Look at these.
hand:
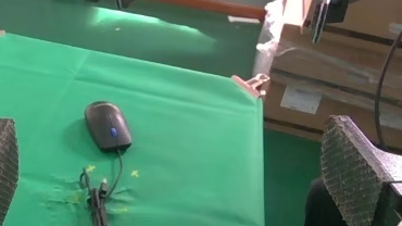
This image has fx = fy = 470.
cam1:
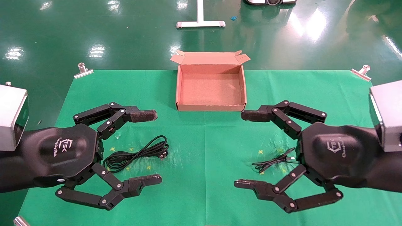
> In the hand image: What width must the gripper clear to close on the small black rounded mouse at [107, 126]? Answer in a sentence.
I'd estimate 2.3 inches.
